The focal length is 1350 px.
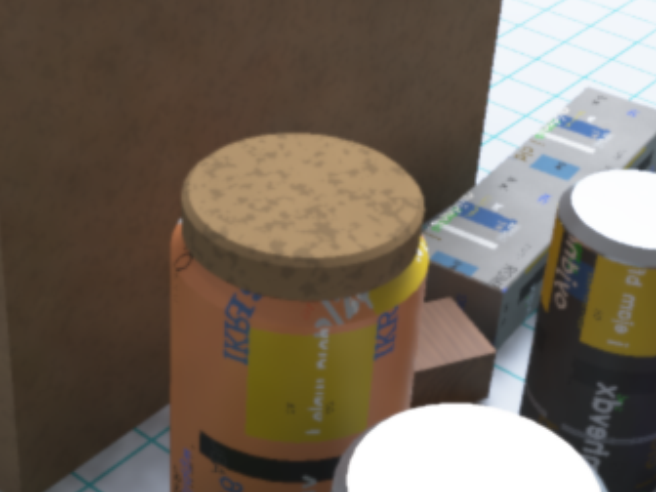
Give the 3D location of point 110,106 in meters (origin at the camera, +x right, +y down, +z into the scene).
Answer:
(-0.071, -0.045, 0.438)

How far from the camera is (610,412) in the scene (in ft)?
1.461

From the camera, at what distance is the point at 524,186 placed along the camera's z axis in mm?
627

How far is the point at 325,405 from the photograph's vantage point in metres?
0.394

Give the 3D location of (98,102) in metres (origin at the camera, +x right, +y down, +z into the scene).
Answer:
(-0.074, -0.046, 0.433)

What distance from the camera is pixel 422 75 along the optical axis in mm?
598

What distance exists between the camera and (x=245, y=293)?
1.247 feet

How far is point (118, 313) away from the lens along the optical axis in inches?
19.21

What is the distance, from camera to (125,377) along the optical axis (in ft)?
1.668

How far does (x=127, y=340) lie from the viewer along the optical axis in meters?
0.500

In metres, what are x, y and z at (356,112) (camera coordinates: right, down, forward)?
(0.012, -0.056, 0.565)

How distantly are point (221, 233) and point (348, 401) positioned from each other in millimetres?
64

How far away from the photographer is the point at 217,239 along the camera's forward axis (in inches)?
14.80
